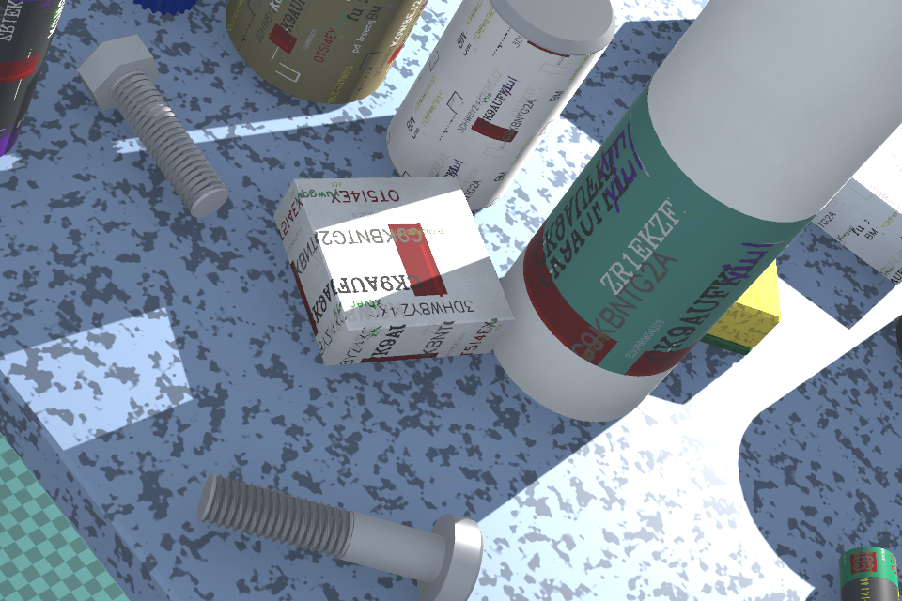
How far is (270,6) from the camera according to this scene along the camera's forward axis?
2.579 ft

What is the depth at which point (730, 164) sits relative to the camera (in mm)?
649

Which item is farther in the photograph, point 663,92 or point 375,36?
point 375,36

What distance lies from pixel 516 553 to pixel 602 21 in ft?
0.780

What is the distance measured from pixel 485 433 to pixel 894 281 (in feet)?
0.979

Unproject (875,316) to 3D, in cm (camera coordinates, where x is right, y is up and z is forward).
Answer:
(22.8, -0.9, 90.8)

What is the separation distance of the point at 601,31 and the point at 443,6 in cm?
17.9

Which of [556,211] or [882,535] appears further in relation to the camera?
[882,535]

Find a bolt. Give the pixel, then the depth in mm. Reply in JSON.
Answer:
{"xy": [353, 535], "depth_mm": 658}

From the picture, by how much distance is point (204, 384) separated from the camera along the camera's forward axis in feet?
2.308

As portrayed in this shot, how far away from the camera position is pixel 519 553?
2.363 feet

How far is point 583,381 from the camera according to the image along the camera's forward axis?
75.5 centimetres

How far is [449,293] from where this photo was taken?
0.749 metres

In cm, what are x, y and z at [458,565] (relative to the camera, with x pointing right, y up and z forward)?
(0.3, -10.4, 66.1)

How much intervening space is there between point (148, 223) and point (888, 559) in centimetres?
36.6

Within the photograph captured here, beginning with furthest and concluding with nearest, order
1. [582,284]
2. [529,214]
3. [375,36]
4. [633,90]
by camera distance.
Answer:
[633,90] > [529,214] > [375,36] > [582,284]

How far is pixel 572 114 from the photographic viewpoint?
902mm

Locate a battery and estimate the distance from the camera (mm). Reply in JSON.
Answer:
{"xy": [868, 575], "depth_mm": 764}

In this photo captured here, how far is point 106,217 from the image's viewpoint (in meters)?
0.733
